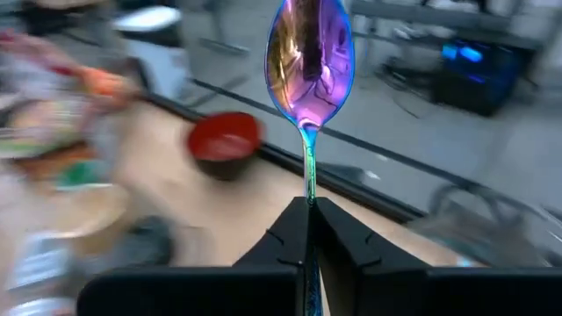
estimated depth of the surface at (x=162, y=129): 53.4 cm.
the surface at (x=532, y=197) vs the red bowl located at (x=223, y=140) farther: The surface at (x=532, y=197).
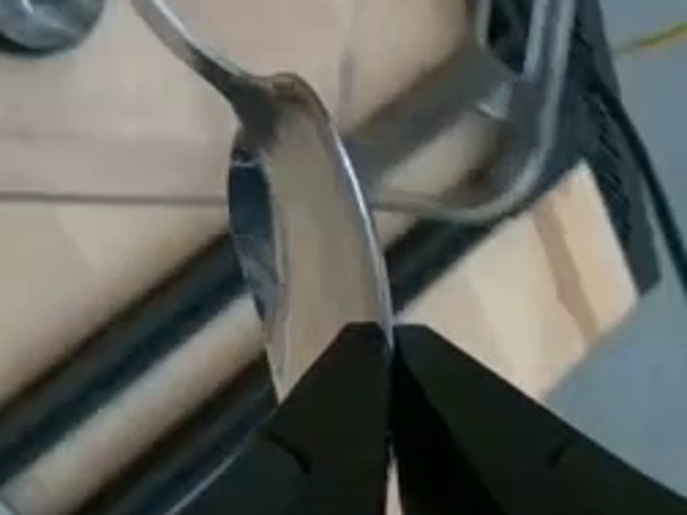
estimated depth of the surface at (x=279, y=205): 12.0 cm.
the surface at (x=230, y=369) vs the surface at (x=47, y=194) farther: The surface at (x=230, y=369).
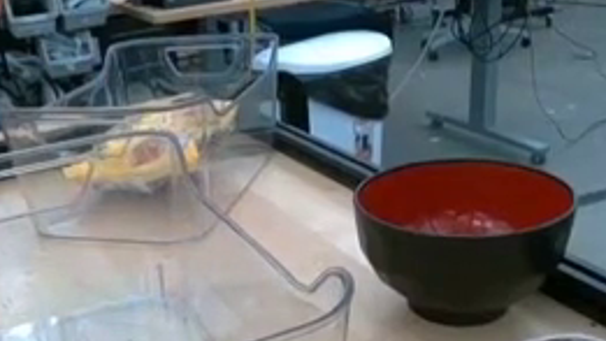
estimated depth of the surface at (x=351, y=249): 52.3 cm.
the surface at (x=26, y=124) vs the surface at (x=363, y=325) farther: The surface at (x=26, y=124).
